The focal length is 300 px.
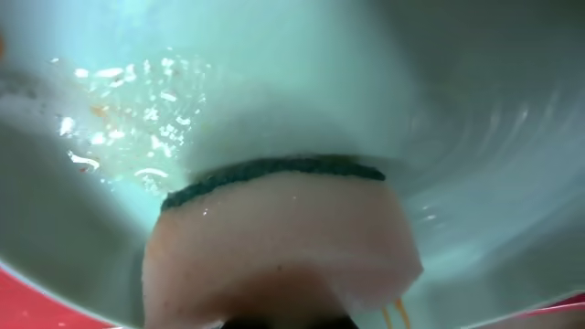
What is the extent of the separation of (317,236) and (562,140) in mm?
69

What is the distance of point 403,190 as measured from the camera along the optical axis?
0.283 ft

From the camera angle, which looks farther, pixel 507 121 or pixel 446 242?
pixel 446 242

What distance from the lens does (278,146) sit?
0.071m

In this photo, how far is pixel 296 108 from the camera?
0.212 ft

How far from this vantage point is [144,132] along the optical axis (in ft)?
0.213

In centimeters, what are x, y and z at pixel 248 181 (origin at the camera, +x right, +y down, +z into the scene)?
(-1.1, 0.4, 7.6)

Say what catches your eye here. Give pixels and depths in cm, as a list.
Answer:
- pink sponge (273,247): 7.2 cm
- plate (457,109): 7.0 cm

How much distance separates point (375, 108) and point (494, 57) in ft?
0.086

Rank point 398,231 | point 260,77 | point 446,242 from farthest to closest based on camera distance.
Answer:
point 446,242, point 398,231, point 260,77

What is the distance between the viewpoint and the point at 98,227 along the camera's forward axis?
0.083 meters

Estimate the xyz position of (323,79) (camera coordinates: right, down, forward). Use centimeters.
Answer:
(0.6, -1.8, 6.1)

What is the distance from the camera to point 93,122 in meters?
0.062

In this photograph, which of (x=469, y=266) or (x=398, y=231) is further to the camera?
(x=469, y=266)

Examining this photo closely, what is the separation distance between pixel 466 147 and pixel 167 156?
0.076 metres

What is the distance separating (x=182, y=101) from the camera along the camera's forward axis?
61 mm

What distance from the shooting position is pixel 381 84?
63 millimetres
